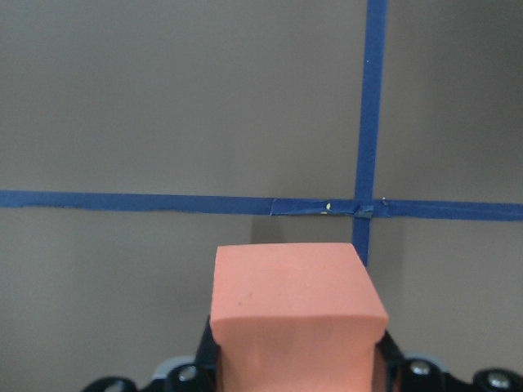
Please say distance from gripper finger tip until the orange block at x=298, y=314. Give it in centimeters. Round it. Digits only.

2

